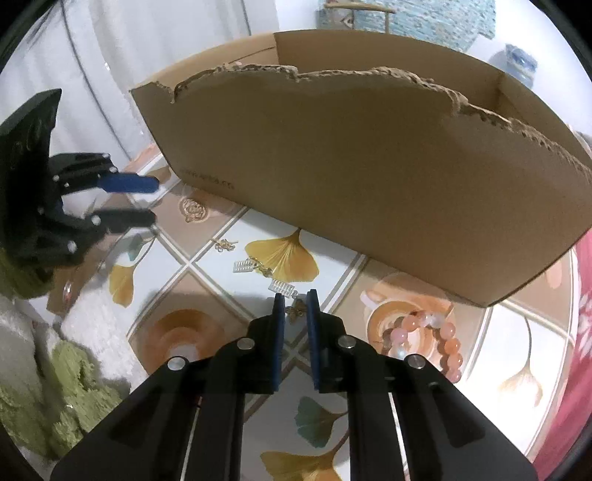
> Point to the rough-torn brown cardboard box.
(352,177)
